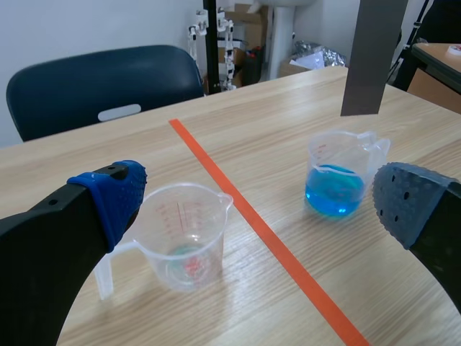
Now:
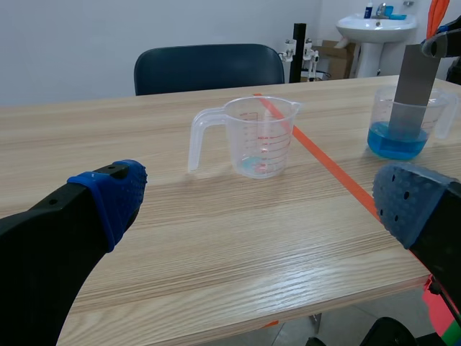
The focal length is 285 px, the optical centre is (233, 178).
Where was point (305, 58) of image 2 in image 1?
[219, 30]
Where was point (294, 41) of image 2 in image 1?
[206, 11]
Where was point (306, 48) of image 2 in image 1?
[219, 18]
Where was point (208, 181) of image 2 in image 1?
[130, 307]
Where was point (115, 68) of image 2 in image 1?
out of view
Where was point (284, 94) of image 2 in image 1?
[205, 115]
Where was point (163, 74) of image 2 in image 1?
[49, 100]
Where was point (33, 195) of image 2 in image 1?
out of view
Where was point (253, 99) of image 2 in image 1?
[169, 188]
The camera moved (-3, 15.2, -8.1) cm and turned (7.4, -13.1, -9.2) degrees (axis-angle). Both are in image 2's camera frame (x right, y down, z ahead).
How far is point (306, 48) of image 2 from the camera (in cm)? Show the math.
In image 1: (219, 18)
Lens distortion: small
With the camera's turn undone = (219, 18) rotated by (-7.4, 13.1, 9.2) degrees = (306, 65)
Shift in y = 65 - 48 = 17 px
Pixels from centre = 65 - 178 = -113 px
Depth = (focal length · move down - pixels from centre · move ahead) / shift = (285 · 15.2 - (-113) · (-8.1)) / 17 = (4332 - 915.3) / 17 = 3416.7 / 17 = 201.0 cm
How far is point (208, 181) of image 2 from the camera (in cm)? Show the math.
In image 1: (130, 307)
Lens distortion: small
With the camera's turn undone = (130, 307) rotated by (-7.4, 13.1, 9.2) degrees = (173, 331)
Shift in y = 331 - 181 = 150 px
Pixels from centre = 331 - 178 = 153 px
Depth = (focal length · move down - pixels from centre · move ahead) / shift = (285 · 15.2 - 153 · (-8.1)) / 150 = (4332 - (-1239.3)) / 150 = 5571.3 / 150 = 37.1 cm
